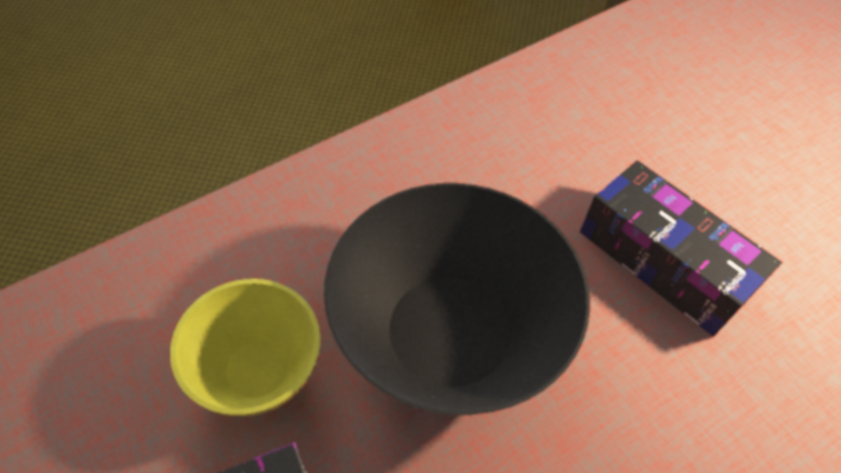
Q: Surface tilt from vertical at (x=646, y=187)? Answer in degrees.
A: 90
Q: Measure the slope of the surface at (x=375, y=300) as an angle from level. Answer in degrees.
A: 52
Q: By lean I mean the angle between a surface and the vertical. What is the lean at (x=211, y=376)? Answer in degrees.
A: 38
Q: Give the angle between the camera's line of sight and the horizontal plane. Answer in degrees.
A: 56
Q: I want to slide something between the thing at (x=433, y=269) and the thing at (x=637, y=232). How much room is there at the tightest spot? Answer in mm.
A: 68
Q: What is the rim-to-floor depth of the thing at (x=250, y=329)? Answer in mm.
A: 54
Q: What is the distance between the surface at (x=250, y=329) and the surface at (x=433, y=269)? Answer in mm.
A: 178
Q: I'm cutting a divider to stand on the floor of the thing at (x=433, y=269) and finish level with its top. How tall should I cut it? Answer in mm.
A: 78
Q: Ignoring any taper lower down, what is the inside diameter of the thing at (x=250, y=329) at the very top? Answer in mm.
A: 113
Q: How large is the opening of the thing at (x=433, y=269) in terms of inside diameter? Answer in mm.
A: 211
